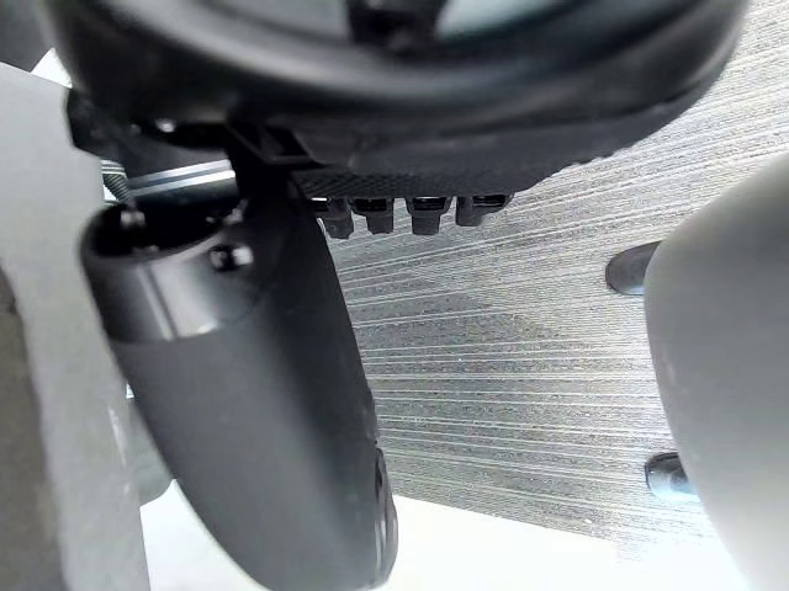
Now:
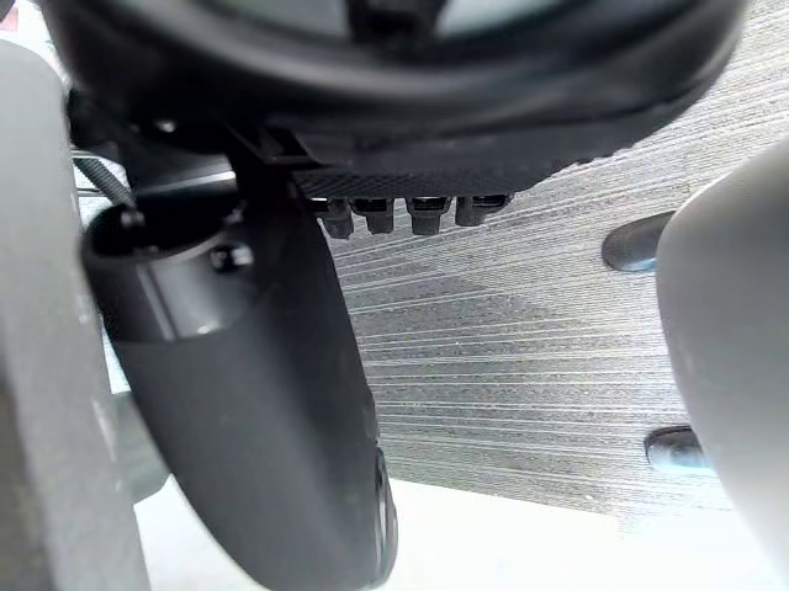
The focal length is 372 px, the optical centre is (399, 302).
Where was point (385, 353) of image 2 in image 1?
[388, 367]
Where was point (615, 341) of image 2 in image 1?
[618, 364]
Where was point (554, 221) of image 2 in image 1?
[558, 243]
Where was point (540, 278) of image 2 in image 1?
[544, 299]
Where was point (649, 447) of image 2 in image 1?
[649, 472]
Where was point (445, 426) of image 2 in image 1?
[445, 443]
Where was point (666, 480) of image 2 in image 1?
[666, 507]
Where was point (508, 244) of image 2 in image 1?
[513, 264]
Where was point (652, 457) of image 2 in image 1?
[653, 482]
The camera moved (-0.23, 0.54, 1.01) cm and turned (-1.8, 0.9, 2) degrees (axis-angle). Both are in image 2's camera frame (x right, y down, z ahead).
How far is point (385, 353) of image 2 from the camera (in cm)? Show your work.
In image 1: (388, 367)
Lens distortion: small
With the camera's turn undone = (388, 367) rotated by (1.8, -0.9, -2) degrees = (384, 355)
Shift in y = 355 - 353 = 2 px, too small to triangulate
Depth ≈ 77.9 cm
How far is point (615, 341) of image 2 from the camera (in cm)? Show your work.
In image 1: (618, 364)
Lens distortion: small
With the camera's turn undone = (618, 364) rotated by (1.8, -0.9, -2) degrees = (611, 344)
Shift in x = 611 - 615 = -4 px, too small to triangulate
Depth ≈ 57.3 cm
